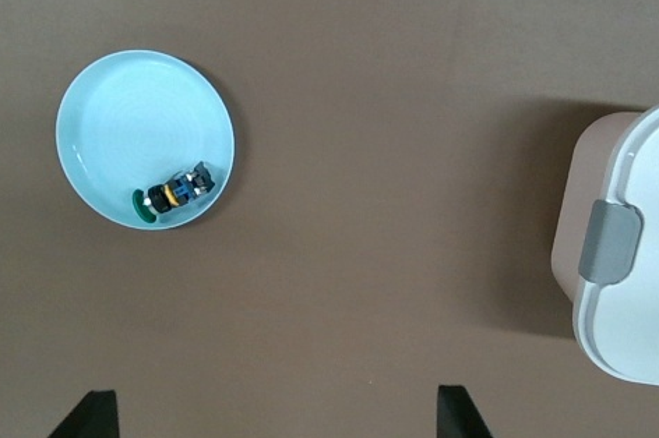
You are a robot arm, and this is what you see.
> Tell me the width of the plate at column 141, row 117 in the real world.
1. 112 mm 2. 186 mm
2
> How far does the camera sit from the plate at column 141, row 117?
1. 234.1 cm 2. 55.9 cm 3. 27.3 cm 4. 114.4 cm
2
